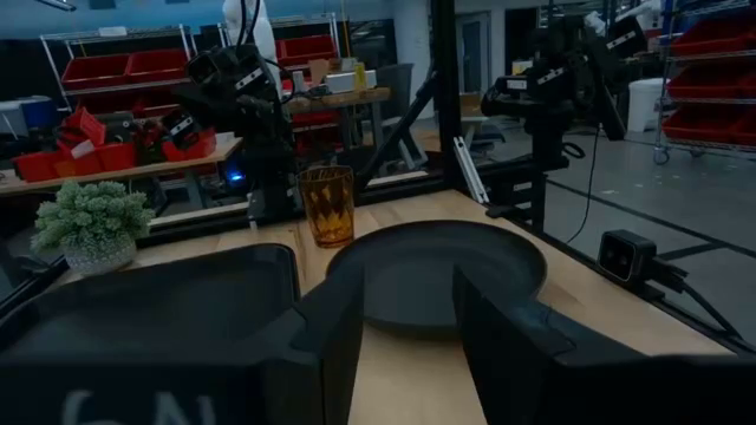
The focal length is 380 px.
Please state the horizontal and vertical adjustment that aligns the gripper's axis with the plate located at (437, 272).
It's 6.0 cm right and 17.3 cm down in the gripper's frame.
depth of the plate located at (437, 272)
It's about 47.8 cm away.
